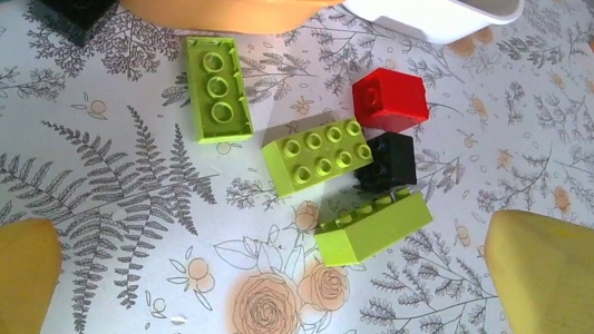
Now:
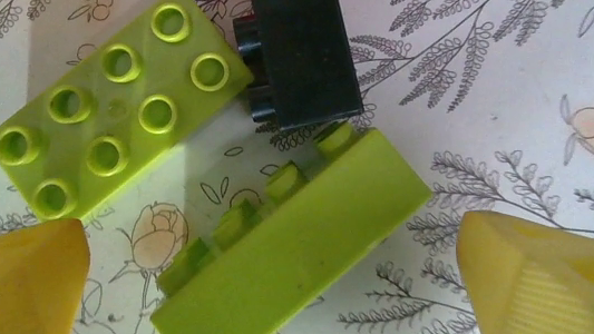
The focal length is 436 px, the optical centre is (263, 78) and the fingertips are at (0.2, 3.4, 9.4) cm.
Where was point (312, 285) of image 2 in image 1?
[395, 237]
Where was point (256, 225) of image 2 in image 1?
[378, 210]
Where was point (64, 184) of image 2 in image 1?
[309, 170]
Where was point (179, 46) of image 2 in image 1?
[354, 138]
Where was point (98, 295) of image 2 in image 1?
[277, 234]
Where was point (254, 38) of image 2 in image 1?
[379, 146]
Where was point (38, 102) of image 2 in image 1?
[300, 135]
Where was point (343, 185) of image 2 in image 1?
[408, 206]
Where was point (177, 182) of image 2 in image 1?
[319, 195]
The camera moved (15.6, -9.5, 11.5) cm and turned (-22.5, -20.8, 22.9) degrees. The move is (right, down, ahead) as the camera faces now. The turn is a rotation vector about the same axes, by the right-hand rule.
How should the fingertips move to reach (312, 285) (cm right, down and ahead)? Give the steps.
Match in image 1: (395, 237)
Lens distortion: small
With the camera's turn undone = (395, 237) rotated by (22.5, 20.8, -22.9) degrees = (615, -33)
Disparity in y = -33 − 285 = -318 px
Pixels from centre = -33 − 78 = -111 px
Depth = (focal length × move down − pixels from centre × move ahead) ÷ disparity = (436 × (-9.5) − (-111) × 11.5) ÷ (-318) = (-4142 − (-1276.5)) ÷ (-318) = -2865.5 ÷ (-318) = 9.0 cm
Right of the camera = (x − centre x) × depth ÷ focal length = (312 − 263) × 9.0 ÷ 436 = 1.0 cm
Down from the camera = (y − centre y) × depth ÷ focal length = (285 − 78) × 9.0 ÷ 436 = 4.3 cm
Offset = (right, down, depth) − fingertips = (1.0, 4.3, 9.0) − (0.2, 3.4, 9.4) = (0.8, 0.9, -0.4) cm
Is that point where the fingertips would close? yes
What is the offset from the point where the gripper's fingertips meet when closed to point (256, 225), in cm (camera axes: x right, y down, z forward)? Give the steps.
Match in image 1: (378, 210)
Lens distortion: small
With the camera's turn undone = (378, 210) rotated by (22.5, 20.8, -22.9) degrees = (584, -55)
Disparity in x = 584 − 256 = 328 px
Pixels from centre = 584 − 263 = 321 px
Depth = (focal length × move right − pixels from centre × move ahead) ÷ disparity = (436 × 15.6 − 321 × 11.5) ÷ 328 = (6801.6 − 3691.5) ÷ 328 = 3110.1 ÷ 328 = 9.5 cm
Right of the camera = (x − centre x) × depth ÷ focal length = (256 − 263) × 9.5 ÷ 436 = -0.2 cm
Down from the camera = (y − centre y) × depth ÷ focal length = (225 − 78) × 9.5 ÷ 436 = 3.2 cm
Offset = (right, down, depth) − fingertips = (-0.2, 3.2, 9.5) − (0.2, 3.4, 9.4) = (-0.4, -0.2, 0.1) cm
Is that point where the fingertips would close? yes
